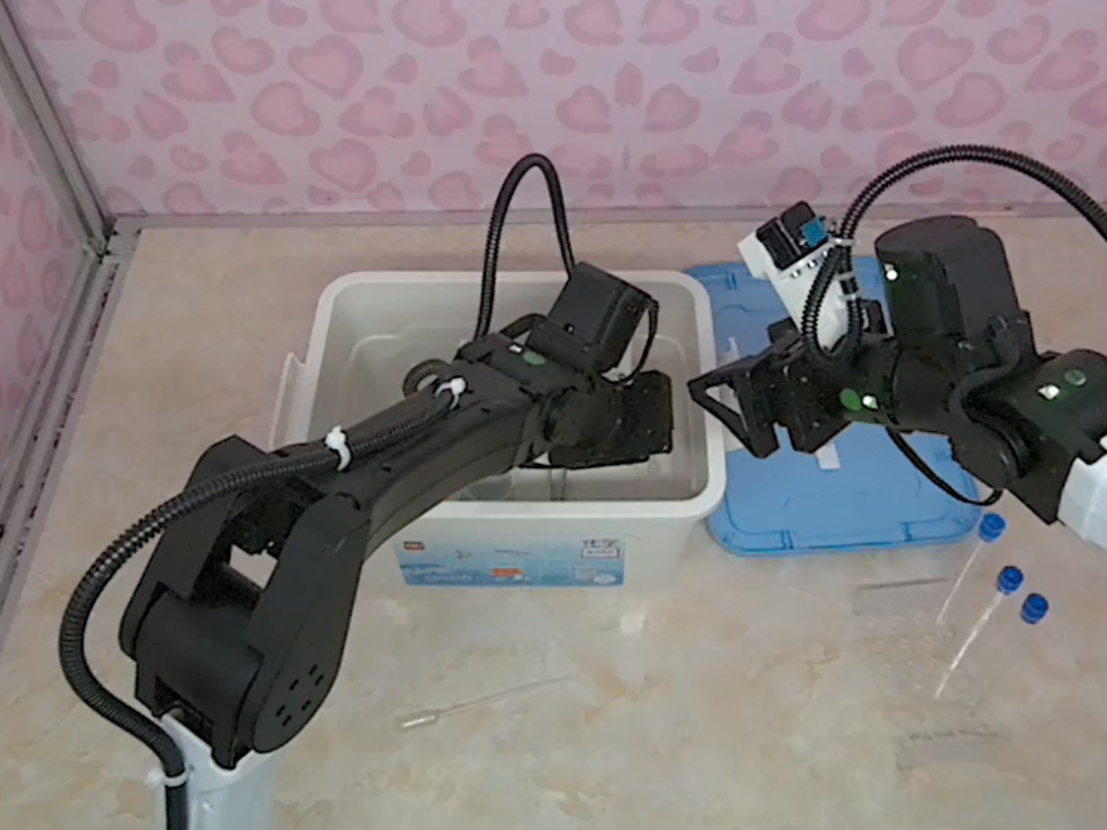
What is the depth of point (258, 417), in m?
1.07
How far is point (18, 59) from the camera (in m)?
1.07
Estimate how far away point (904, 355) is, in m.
0.66
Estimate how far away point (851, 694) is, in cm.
89.4
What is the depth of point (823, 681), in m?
0.90
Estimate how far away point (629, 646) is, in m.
0.92
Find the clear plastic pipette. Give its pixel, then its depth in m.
(416, 720), 0.880 m
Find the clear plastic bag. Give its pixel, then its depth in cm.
(926, 735), 84.3 cm
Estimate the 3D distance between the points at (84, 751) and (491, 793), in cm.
32.1
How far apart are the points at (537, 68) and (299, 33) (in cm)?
23.5
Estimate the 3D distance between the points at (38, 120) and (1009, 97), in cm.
99.2
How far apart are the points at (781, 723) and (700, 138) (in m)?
0.60
